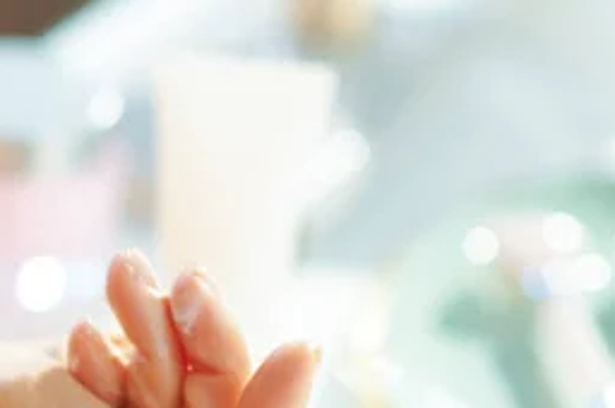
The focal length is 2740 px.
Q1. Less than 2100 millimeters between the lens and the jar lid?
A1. Yes

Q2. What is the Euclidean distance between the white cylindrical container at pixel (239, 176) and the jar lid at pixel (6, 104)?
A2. Roughly 93 millimeters

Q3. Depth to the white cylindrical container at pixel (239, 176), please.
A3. Roughly 926 millimeters

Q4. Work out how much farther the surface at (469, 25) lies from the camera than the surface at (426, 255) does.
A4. Roughly 189 millimeters

